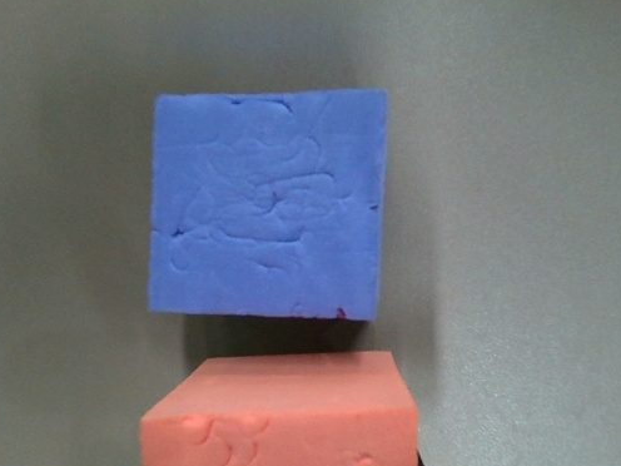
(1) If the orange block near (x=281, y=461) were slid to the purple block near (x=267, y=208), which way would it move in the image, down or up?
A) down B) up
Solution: B) up
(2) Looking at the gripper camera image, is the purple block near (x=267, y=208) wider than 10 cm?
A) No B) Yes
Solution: A) No
